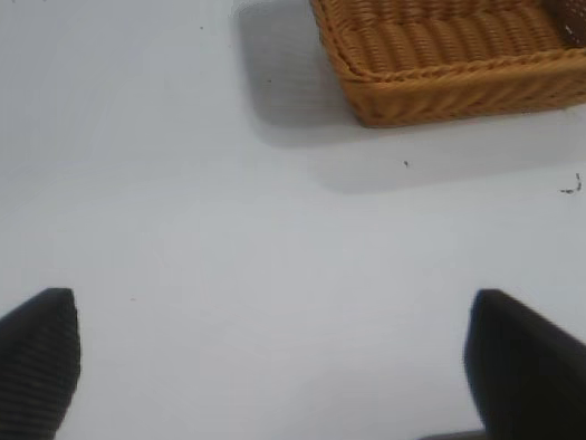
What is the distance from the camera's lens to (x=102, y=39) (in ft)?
1.66

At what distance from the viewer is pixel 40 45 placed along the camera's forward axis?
501mm

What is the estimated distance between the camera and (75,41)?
1.651 feet

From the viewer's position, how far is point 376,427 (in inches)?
12.69

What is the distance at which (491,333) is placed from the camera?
11.4cm

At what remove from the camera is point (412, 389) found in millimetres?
335

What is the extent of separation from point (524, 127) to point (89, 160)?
33.3 cm

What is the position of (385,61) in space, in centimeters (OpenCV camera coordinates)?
(7.8, -13.3, 48.3)

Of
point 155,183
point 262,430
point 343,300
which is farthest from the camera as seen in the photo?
point 155,183

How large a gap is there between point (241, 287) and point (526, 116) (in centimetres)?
26.3

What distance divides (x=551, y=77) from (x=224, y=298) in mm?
266

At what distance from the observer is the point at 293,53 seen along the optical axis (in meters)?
0.50

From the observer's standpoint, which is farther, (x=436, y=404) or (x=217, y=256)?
(x=217, y=256)

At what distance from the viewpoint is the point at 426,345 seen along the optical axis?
35.0 cm

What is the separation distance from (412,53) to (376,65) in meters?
0.03

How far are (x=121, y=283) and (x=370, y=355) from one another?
16.4cm

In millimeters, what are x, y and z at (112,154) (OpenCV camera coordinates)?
(-137, -49, 433)

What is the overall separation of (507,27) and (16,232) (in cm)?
43.4

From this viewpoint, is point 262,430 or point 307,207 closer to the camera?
point 262,430

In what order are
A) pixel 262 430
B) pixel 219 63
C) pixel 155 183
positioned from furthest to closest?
pixel 219 63 > pixel 155 183 > pixel 262 430

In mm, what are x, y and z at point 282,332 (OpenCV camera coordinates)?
(-6, 68, 354)

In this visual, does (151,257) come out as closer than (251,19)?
Yes

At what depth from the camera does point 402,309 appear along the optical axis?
36.2 centimetres
